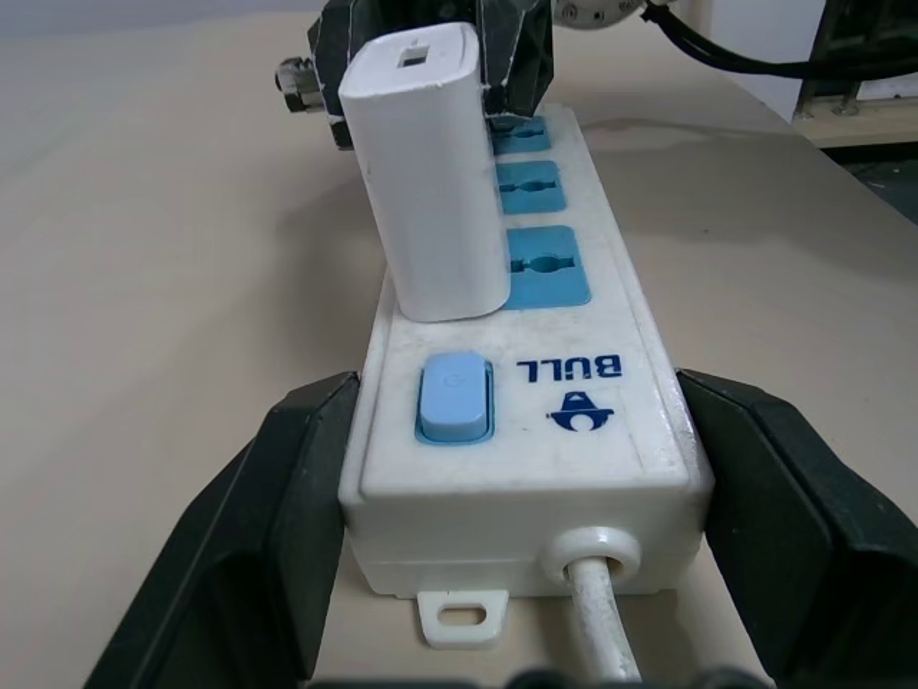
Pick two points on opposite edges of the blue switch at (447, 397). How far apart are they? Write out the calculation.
Actual size: about 1.1 cm
Edge pixels: (419, 397), (489, 397)
Size in the image = 489 - 419 = 70 px
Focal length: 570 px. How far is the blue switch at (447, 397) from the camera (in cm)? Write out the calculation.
Depth = focal length * actual size / size in the image = 570 * 1.1 / 70 = 9.0 cm
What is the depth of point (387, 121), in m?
0.087
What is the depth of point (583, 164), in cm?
15.9
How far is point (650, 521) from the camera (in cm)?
8.4
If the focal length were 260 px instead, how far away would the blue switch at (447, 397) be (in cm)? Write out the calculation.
Depth = focal length * actual size / size in the image = 260 * 1.1 / 70 = 4.1 cm
